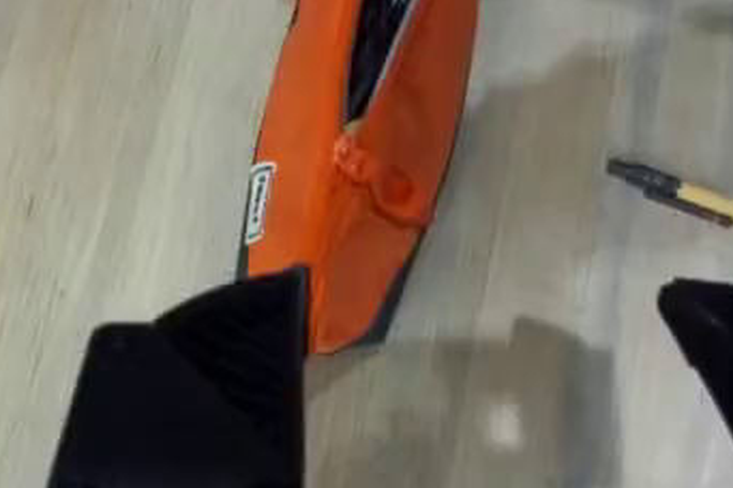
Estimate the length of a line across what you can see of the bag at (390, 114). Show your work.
Actual size ≈ 8.6 cm
Opposite edges: (271, 84), (456, 131)
Apparent size = sqrt((456 - 271)^2 + (131 - 84)^2) = 191 px
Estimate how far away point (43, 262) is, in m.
0.405
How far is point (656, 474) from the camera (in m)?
0.370
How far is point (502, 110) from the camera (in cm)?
40.9
